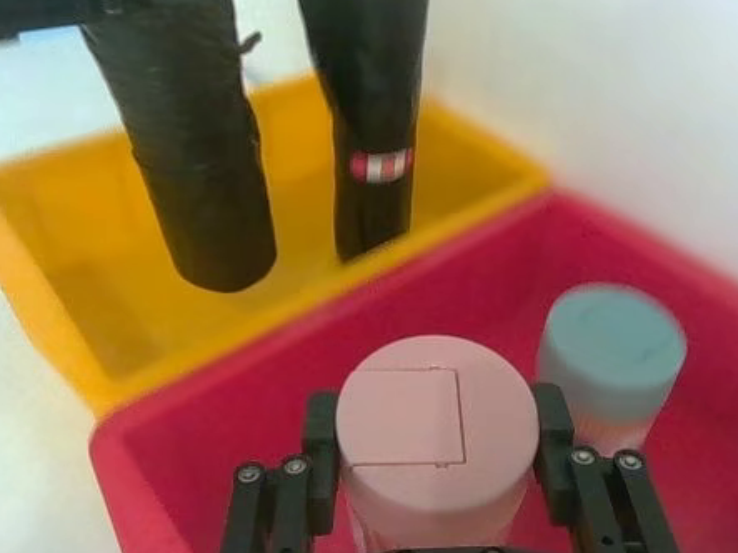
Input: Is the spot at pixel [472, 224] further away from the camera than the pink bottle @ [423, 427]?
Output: Yes.
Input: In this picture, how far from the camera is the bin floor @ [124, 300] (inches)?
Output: About 14.3in.
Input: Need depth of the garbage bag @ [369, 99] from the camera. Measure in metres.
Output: About 0.297m.
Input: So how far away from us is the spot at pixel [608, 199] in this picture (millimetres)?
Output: About 333mm.
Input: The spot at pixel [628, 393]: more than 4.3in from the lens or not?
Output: Yes.
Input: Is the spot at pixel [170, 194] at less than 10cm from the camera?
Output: No.
